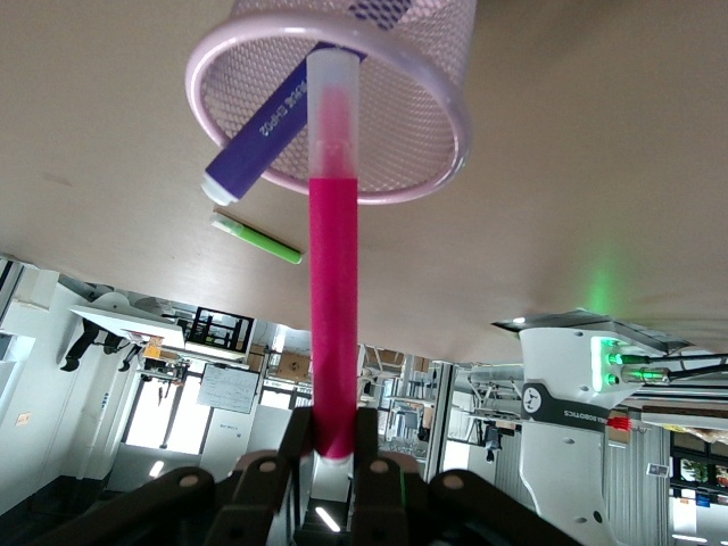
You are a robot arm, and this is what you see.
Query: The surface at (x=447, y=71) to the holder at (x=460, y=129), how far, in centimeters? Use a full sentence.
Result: The distance from the surface at (x=447, y=71) to the holder at (x=460, y=129) is 2.2 centimetres.
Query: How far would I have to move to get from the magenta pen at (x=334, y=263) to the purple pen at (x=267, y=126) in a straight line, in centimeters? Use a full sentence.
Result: A straight line from the magenta pen at (x=334, y=263) to the purple pen at (x=267, y=126) would be 5.7 centimetres long.
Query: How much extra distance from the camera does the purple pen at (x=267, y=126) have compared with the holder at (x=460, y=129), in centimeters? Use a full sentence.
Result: The front-to-back separation from the holder at (x=460, y=129) back to the purple pen at (x=267, y=126) is 2.8 centimetres.
